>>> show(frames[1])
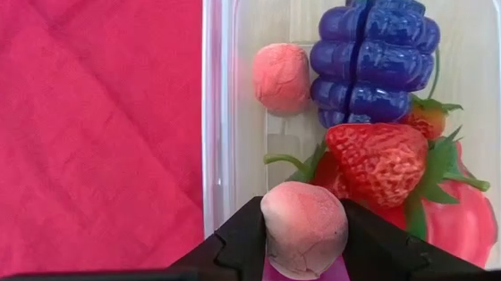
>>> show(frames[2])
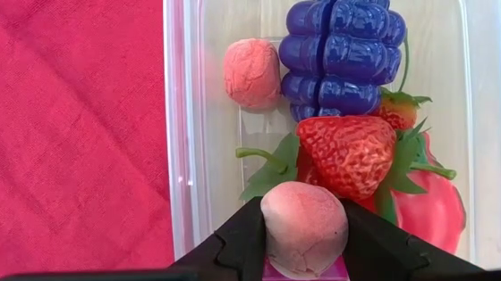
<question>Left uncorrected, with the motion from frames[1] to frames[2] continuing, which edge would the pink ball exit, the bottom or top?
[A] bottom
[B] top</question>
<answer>A</answer>
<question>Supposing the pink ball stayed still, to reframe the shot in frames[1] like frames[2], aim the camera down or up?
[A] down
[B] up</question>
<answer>B</answer>
